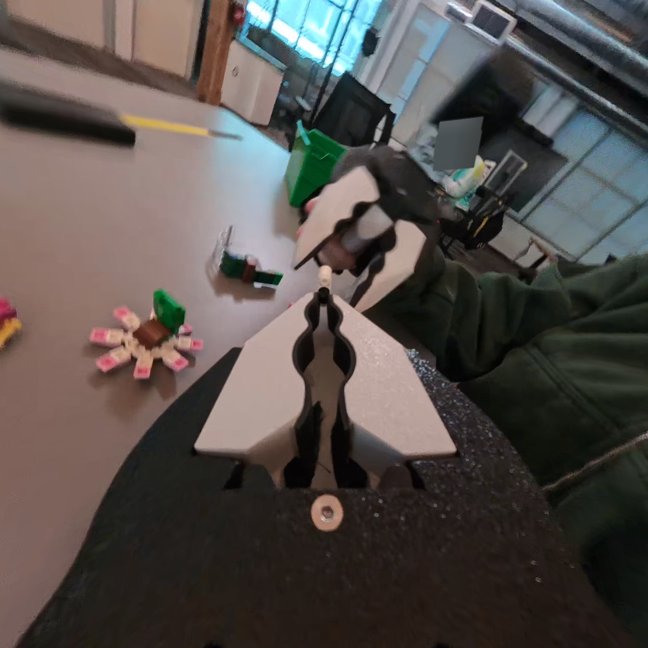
| pixel (12, 624) distance from viewpoint | 9.5 centimetres |
| proximity winner pixel (259, 316) vs pixel (634, 212) | Pixel (259, 316) |
| estimated 3D distance, pixel (247, 494) to pixel (130, 393) | 15.1 centimetres |
| 3D distance between pixel (259, 316) and pixel (251, 73) | 479.9 centimetres |
